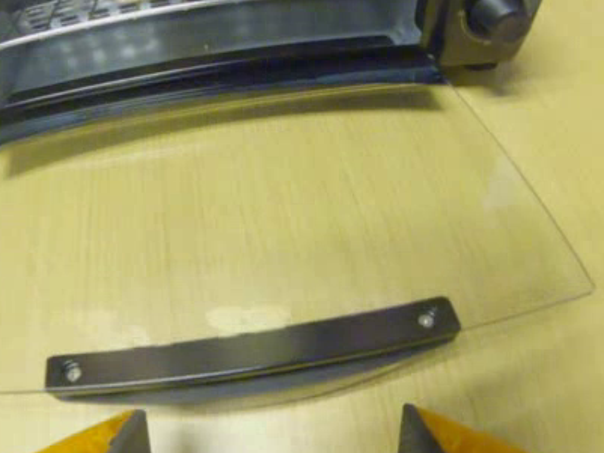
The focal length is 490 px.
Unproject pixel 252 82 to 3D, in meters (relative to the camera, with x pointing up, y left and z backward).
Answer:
(0.085, 0.025, -0.242)

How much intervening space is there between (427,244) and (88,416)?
161 millimetres

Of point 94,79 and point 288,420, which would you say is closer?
point 288,420

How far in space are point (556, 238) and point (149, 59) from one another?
9.04 inches

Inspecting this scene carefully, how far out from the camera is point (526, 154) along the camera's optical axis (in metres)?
0.252

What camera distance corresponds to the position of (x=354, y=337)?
165mm

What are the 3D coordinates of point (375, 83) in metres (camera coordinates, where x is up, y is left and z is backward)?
(0.088, -0.040, -0.252)

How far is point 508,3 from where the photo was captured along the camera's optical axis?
0.212m

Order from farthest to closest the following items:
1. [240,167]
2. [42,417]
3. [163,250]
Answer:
[240,167], [163,250], [42,417]

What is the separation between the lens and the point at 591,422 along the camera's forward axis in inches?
6.08

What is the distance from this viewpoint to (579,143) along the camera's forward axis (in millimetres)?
259

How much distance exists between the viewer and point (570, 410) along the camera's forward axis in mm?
159

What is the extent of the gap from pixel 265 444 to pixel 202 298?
0.071 meters

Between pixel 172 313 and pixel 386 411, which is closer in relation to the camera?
pixel 386 411

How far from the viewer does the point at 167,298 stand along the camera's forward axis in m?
0.193

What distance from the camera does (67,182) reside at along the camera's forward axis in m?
0.235

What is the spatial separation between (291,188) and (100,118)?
108 millimetres

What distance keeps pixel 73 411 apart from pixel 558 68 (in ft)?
1.239

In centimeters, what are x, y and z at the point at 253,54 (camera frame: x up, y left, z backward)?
(10.1, 2.4, -23.9)

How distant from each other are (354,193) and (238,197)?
0.055 metres

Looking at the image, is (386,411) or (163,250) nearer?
(386,411)

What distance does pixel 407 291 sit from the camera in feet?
0.644

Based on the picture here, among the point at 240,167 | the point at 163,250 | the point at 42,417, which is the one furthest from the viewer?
the point at 240,167
